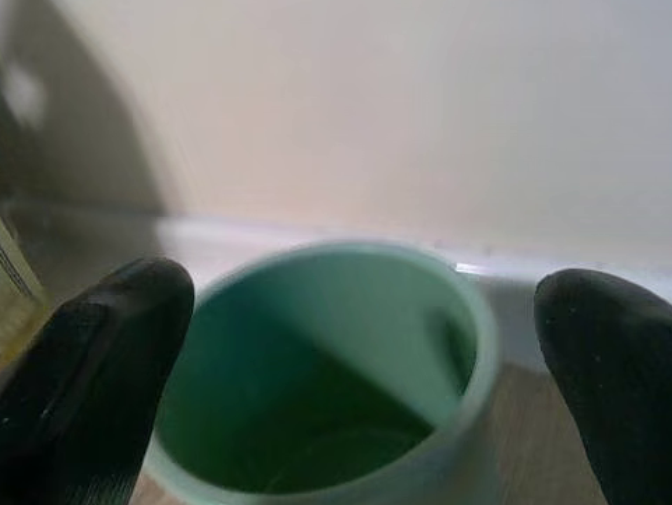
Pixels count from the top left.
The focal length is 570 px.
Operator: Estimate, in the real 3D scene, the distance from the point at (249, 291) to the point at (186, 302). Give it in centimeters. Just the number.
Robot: 6.8
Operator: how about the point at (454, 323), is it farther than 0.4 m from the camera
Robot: no
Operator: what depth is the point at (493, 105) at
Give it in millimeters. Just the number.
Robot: 200
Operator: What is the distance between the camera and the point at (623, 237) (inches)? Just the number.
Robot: 8.0
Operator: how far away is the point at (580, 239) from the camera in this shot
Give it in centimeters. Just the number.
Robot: 21.2
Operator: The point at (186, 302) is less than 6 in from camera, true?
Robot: yes
